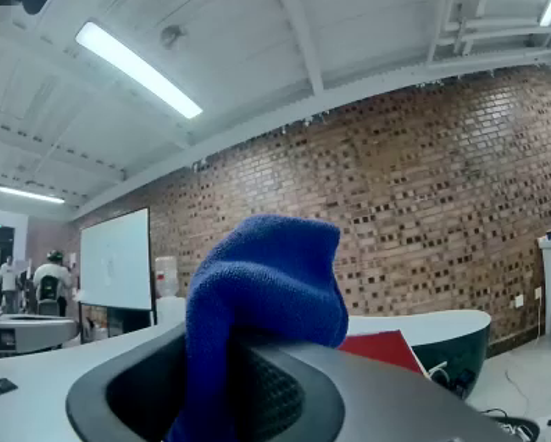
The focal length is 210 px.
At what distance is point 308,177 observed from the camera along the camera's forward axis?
89.05 inches

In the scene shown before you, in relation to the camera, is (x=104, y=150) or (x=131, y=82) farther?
(x=104, y=150)

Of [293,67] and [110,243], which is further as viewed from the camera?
[293,67]

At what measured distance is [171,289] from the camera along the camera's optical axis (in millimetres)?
2234

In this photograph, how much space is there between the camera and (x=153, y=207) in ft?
9.308

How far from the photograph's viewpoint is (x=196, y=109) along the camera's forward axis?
1831 millimetres

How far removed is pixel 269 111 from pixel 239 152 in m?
0.664

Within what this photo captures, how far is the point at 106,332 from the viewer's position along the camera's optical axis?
2170 millimetres

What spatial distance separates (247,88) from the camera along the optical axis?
2.304 m

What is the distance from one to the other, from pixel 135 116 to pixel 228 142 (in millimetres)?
1232

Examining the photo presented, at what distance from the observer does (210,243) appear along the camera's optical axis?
8.016 ft

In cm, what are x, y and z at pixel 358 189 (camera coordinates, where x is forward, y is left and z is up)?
(210.2, -81.8, 29.8)

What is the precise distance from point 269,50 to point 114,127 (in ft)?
7.486

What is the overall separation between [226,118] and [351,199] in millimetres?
1922

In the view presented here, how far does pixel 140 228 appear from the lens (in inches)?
68.99

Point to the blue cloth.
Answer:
[258,307]

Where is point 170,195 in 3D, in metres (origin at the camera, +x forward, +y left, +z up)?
(2.780, 1.513, 0.384)

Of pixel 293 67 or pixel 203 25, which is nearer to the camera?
pixel 203 25
